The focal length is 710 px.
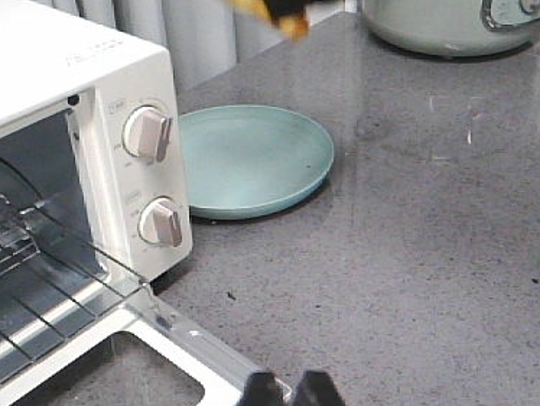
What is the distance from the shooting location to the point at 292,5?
1.569ft

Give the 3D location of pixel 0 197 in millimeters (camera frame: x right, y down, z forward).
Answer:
(-208, -4, 560)

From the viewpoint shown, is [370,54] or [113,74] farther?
[370,54]

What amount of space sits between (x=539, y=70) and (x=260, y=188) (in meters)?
0.43

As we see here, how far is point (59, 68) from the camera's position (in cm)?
44.0

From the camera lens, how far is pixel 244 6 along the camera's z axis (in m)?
0.52

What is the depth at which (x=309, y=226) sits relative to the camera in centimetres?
64.1

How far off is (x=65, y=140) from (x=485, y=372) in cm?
33.1

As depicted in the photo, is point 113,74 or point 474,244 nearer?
point 113,74

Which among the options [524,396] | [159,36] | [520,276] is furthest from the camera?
[159,36]

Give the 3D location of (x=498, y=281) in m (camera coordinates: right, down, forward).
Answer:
(0.186, 0.063, 0.574)

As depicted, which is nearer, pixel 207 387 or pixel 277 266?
pixel 207 387

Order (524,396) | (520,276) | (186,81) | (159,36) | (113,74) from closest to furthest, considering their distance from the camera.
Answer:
(113,74) < (524,396) < (520,276) < (159,36) < (186,81)

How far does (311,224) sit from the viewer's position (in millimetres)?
643

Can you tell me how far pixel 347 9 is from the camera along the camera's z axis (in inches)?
42.26

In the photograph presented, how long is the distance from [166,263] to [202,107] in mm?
325

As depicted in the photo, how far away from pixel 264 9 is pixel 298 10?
0.101 ft

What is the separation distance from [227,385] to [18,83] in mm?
223

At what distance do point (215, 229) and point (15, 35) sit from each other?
0.24 m

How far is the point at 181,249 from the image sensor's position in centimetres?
55.6

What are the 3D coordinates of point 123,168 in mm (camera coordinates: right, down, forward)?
(-97, -23, 475)

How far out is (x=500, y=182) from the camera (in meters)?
0.69

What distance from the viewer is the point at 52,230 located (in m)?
0.54
